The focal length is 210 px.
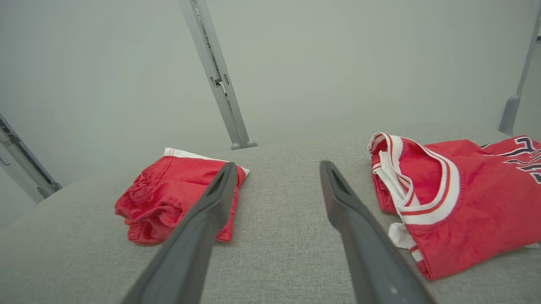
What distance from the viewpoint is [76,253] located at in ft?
0.961

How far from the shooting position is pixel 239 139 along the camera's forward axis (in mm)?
834

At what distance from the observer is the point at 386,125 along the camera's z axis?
2.421ft

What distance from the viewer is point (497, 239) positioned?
0.167 metres

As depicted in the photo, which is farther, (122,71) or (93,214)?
(122,71)

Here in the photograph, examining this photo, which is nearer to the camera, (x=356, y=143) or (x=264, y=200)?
(x=264, y=200)

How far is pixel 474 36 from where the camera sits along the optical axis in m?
0.585

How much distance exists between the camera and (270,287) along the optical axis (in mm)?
195

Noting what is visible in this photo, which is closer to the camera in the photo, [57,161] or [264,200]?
[264,200]

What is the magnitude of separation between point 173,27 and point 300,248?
0.745 m

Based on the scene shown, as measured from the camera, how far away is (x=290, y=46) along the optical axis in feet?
2.132

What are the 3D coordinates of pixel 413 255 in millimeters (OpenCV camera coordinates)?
(129, 95, 185)

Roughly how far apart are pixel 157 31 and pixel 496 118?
3.881 feet

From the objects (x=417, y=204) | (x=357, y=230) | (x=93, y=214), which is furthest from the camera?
(x=93, y=214)

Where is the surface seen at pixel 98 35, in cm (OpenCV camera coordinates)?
(-58.7, -39.2, 68.0)

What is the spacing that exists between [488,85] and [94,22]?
4.295ft

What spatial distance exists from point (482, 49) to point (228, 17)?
0.773 meters

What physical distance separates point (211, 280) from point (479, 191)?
0.282 meters

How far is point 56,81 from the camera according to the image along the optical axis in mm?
769

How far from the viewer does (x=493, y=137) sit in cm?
32.5

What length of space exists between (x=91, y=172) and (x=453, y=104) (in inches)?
60.22

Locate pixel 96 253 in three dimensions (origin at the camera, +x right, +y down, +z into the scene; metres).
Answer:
(-0.249, 0.146, 0.284)

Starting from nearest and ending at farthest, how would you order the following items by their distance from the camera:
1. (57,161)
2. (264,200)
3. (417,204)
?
(417,204), (264,200), (57,161)
